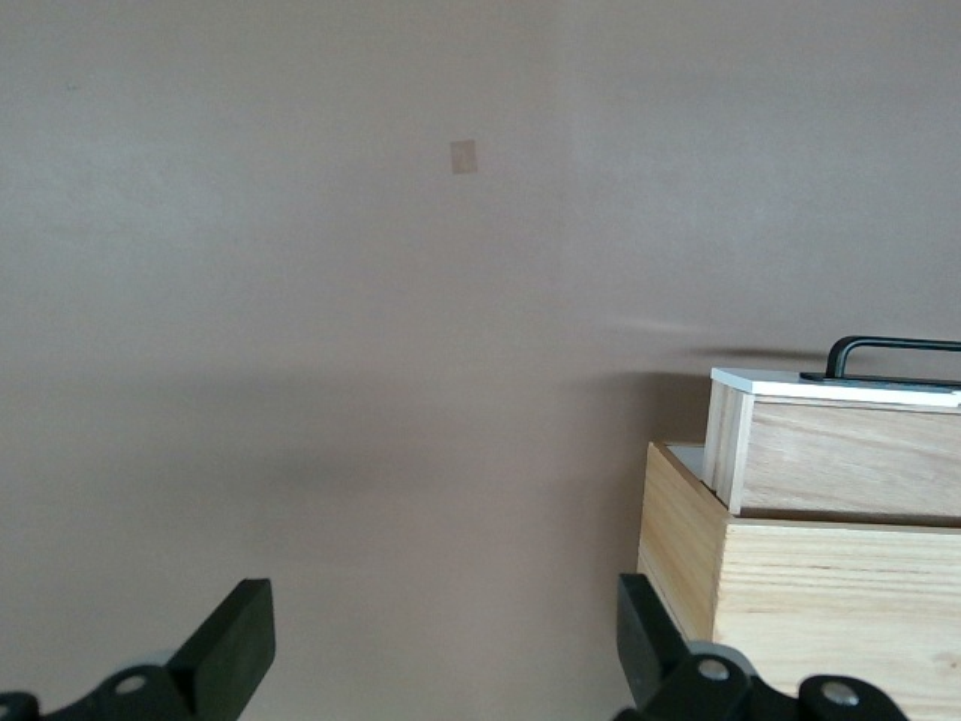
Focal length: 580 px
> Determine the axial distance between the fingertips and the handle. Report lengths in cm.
The handle is 26.6 cm ahead.
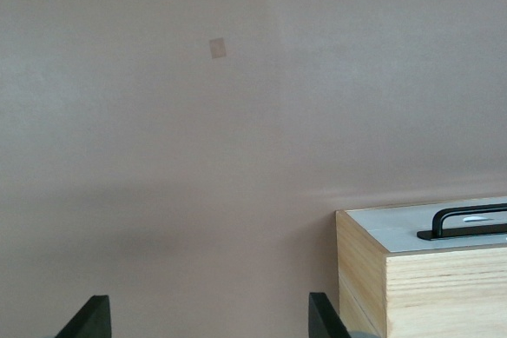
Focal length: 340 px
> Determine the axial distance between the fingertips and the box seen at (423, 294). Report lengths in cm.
The box is 21.1 cm ahead.
